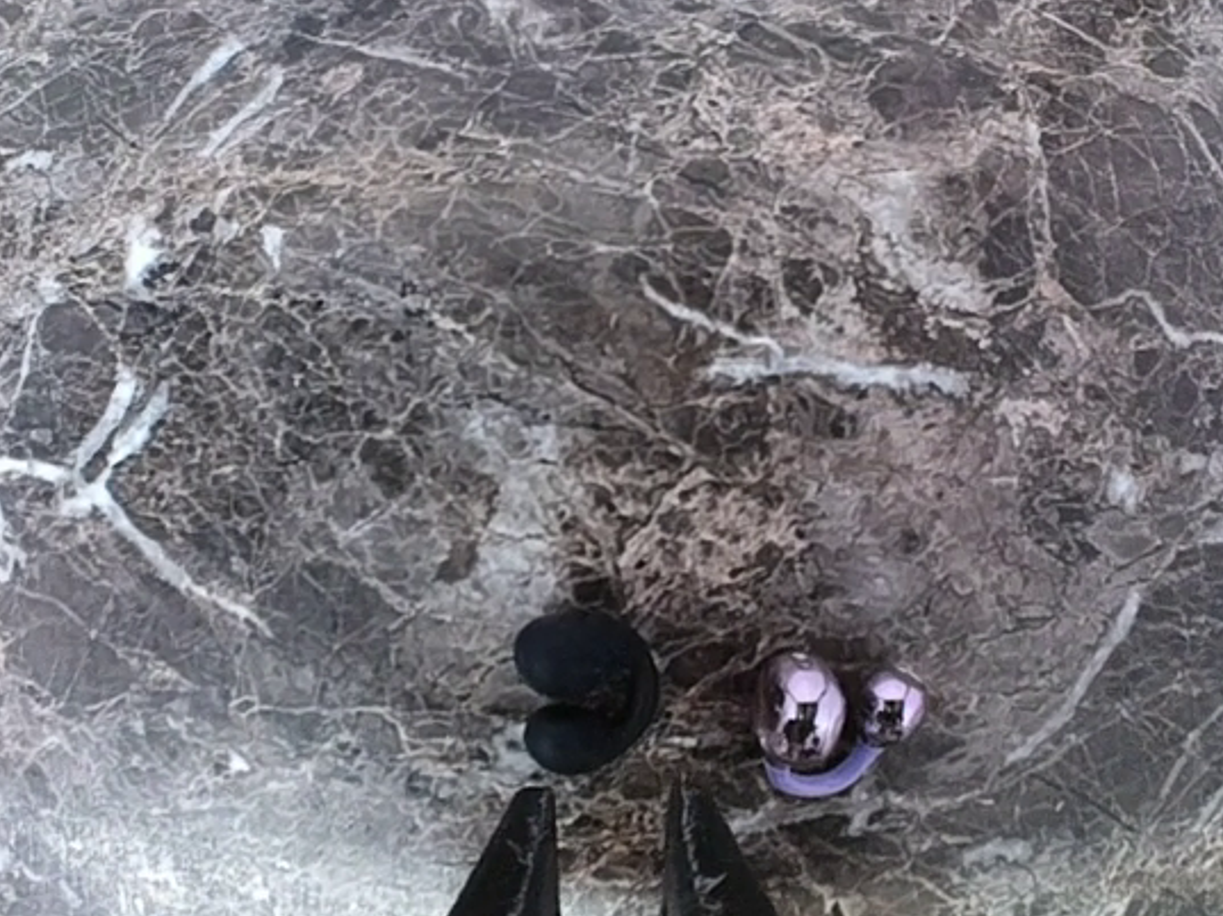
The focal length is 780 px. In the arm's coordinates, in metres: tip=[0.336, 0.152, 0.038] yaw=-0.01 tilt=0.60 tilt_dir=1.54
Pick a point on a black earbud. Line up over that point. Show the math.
Black earbud: at (579, 659)
Going straight down, the gripper lands at: (608, 773)
Gap right in the picture ≈ -0.004 m
Gap up in the picture ≈ 0.019 m
Picture right, in the arm's axes = (cos(yaw), sin(yaw)) = (cos(-0.01), sin(-0.01)) = (1.000, -0.010)
Picture up, in the arm's axes = (-sin(yaw), cos(yaw)) = (0.010, 1.000)
Move = gap right * picture right + gap up * picture up = -0.004 * (1.000, -0.010) + 0.019 * (0.010, 1.000) = (-0.004, 0.019) m
Target = tip + move = (0.336, 0.152) + (-0.004, 0.019) = (0.332, 0.171) m
Distance to move = sqrt((-0.004)^2 + 0.019^2) = 0.019 m
Lined up already (within 0.02 m)? 0.019 < 0.02, so yes
